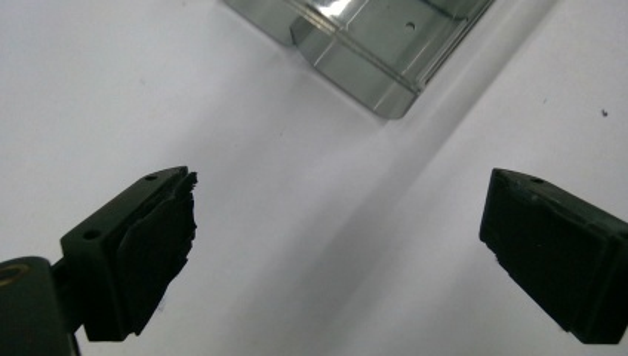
What depth does the camera see the point at (108, 166) at in cm? Just the number.

16

please estimate depth for the point at (208, 67)
(Unit: cm) Just the number.

16

Compute the depth of the point at (107, 178) in camera coordinates. (Unit: cm) Just the number.

16

how far away is the point at (98, 146) from the camera in this shot
(Unit: cm) Just the number.

16

Depth of the point at (305, 304) from the viewer in cm? Just the number.

14

What's the depth to the point at (264, 203) in cm? Just the number.

15

